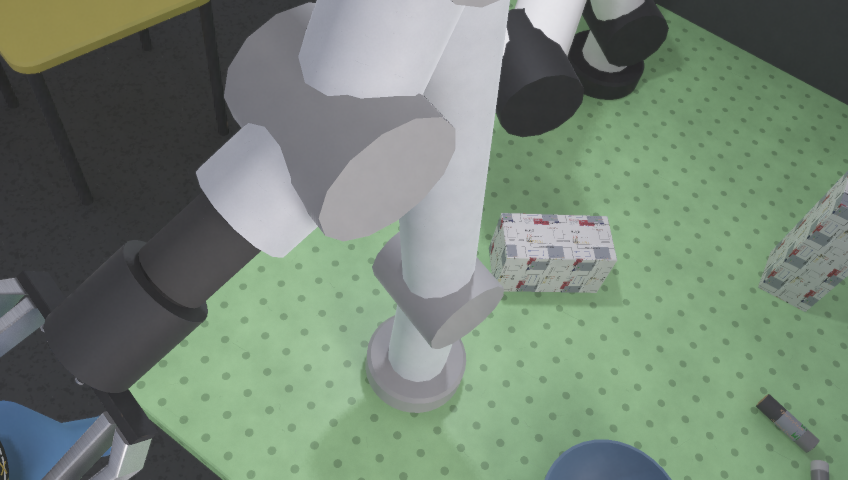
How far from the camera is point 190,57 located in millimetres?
2103

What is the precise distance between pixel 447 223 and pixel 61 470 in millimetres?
276

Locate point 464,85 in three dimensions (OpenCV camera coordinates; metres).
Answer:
(0.021, -0.081, 0.393)

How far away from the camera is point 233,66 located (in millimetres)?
371

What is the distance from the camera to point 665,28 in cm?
102.5

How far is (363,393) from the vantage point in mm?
817

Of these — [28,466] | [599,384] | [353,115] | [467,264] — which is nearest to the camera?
[353,115]

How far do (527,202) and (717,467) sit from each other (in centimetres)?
39.0

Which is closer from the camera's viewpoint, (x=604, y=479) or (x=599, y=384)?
(x=604, y=479)

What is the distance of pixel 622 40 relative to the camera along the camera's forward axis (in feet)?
3.35

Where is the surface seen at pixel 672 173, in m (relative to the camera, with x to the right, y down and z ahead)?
(0.348, -0.093, 1.050)

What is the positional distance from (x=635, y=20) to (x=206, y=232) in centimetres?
78.7

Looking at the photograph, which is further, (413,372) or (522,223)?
(522,223)

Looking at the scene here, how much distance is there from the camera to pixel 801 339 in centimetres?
92.6

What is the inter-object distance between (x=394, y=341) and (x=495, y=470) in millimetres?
177

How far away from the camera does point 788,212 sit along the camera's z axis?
103.7 cm

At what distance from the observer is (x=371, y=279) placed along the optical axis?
0.90 m

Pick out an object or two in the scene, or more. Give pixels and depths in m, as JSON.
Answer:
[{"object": "box", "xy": [551, 252], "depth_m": 0.855}]
